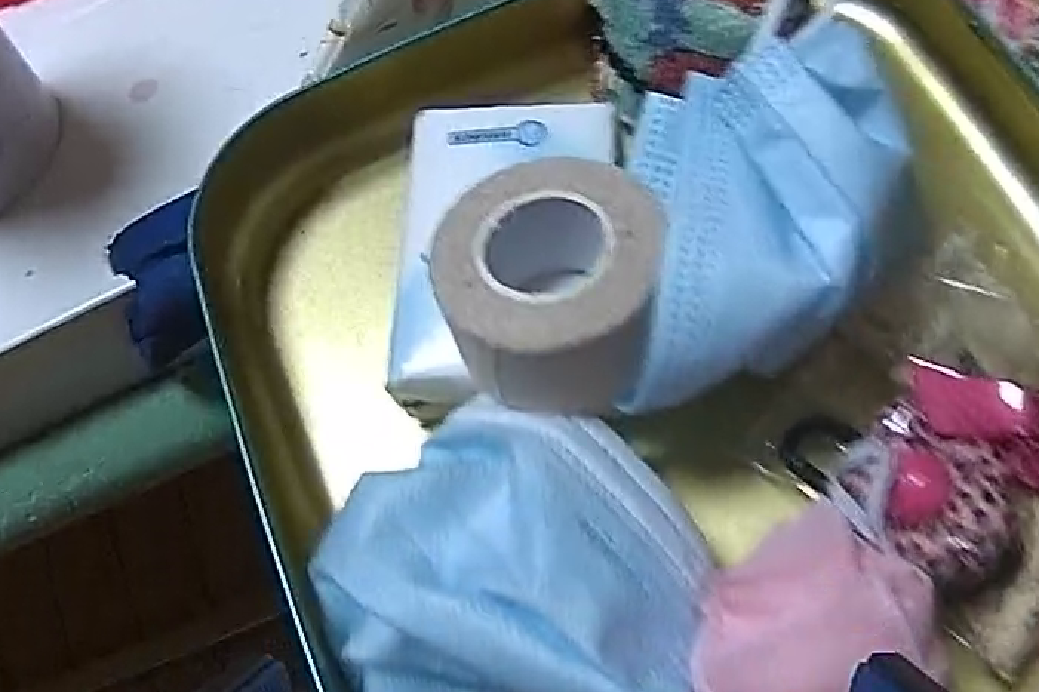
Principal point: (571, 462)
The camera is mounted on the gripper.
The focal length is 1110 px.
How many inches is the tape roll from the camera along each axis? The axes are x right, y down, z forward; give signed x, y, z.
(-0.2, -0.9, 7.9)
